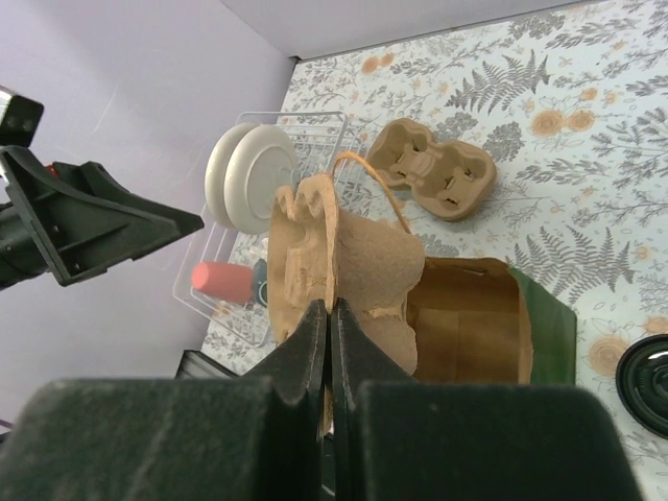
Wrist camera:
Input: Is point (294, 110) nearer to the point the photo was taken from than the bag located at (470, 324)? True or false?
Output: False.
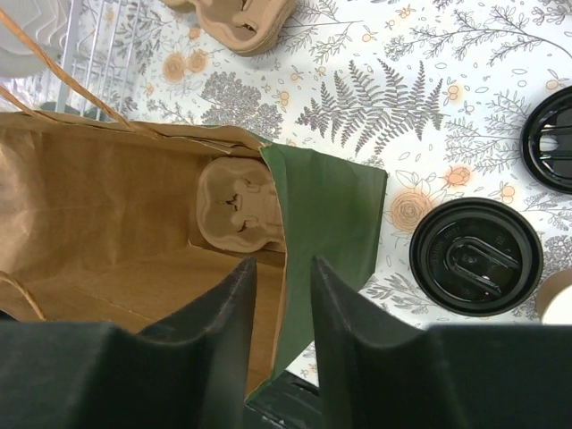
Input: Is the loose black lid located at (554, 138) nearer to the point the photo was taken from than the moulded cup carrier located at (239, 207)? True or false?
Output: True.
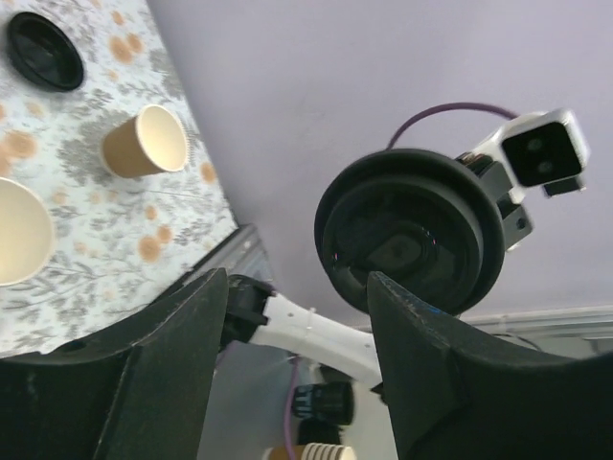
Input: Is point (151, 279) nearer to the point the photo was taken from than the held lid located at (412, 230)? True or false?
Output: False.
